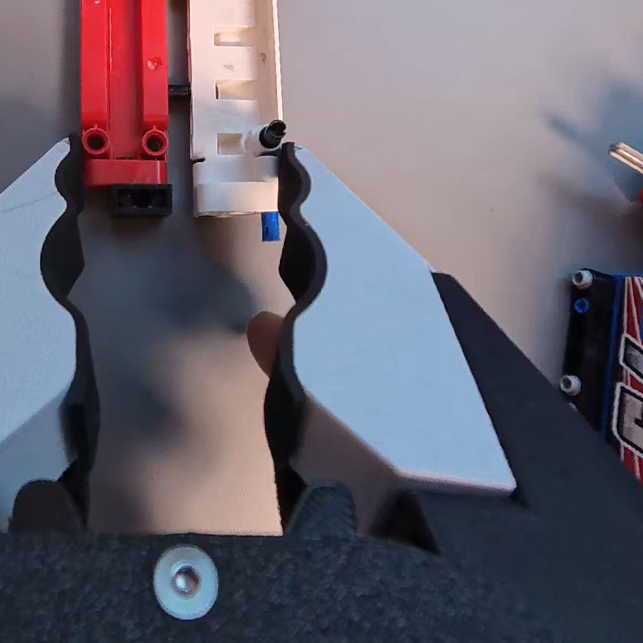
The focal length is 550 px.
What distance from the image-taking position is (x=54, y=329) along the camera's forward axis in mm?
75

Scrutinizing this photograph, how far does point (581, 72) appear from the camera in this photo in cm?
19.7

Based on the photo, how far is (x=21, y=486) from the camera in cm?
6.6

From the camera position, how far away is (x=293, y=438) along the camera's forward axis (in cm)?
8.1

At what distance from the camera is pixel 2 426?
0.064 m

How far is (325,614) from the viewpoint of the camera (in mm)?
56

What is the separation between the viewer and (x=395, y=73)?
0.172 m

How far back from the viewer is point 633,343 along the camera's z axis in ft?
0.620

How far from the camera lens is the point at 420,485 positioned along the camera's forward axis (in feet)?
0.236
